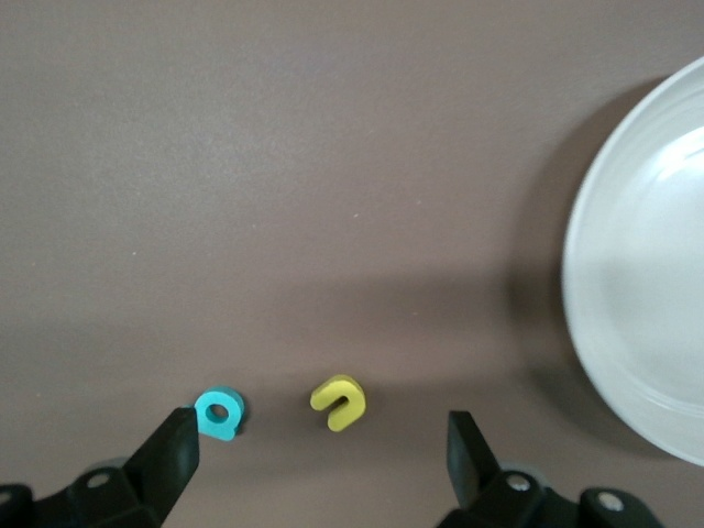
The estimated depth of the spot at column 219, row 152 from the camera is 8.3 in.
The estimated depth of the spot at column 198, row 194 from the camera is 8.3 in.
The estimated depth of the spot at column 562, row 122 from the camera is 8.1 in.
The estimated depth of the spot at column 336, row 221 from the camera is 8.4 in.
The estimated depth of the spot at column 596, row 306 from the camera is 8.2 in.
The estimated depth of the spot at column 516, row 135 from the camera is 8.2 in.
